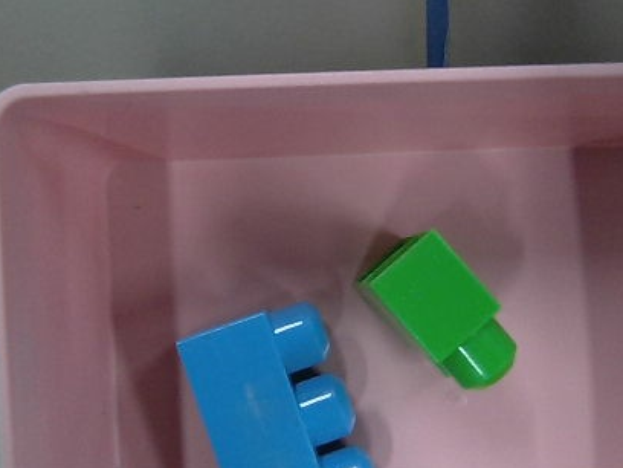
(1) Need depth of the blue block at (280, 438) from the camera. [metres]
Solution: 0.28
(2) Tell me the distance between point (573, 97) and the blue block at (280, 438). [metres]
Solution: 0.17
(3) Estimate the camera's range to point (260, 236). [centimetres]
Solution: 31
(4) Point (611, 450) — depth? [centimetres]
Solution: 32
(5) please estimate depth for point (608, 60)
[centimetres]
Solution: 32
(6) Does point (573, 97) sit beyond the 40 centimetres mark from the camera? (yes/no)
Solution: No.
